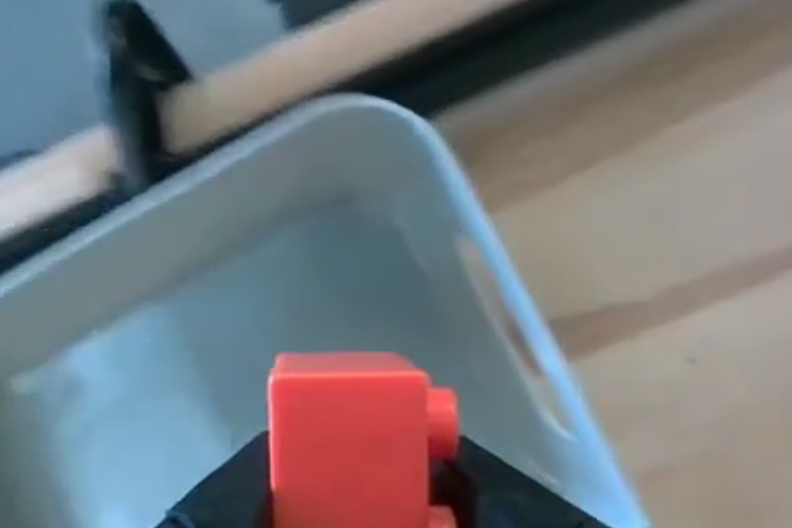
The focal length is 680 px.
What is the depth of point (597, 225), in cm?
22.7
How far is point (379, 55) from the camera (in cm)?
22.3
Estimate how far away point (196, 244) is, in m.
0.213
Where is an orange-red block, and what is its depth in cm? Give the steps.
Pixel: (348, 487)
Opposite edges: (269, 489), (431, 489)
Size in the image = 431 - 269 = 162 px
Real size: about 1.9 cm
Distance = focal length * real size / size in the image = 680 * 1.9 / 162 = 8.0 cm
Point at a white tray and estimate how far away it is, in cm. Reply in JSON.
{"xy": [152, 385], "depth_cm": 24.1}
